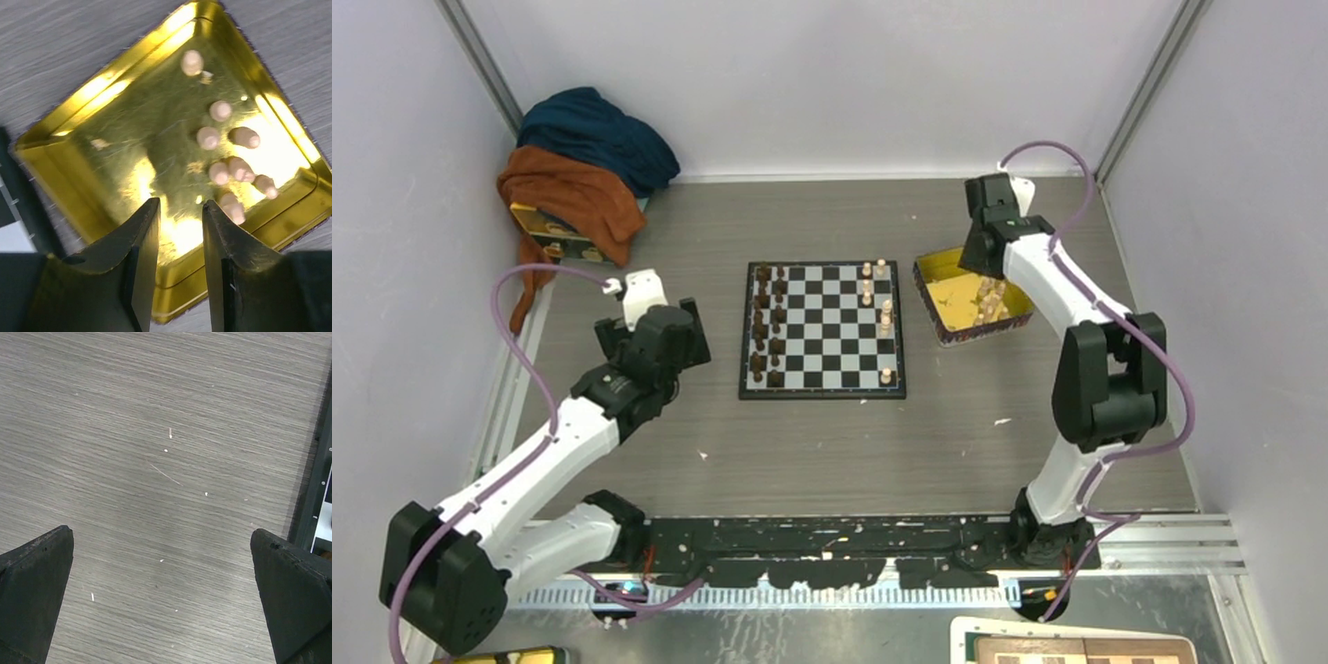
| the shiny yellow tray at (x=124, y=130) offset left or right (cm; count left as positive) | +4.7 |
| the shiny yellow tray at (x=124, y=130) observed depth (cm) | 24.5 |
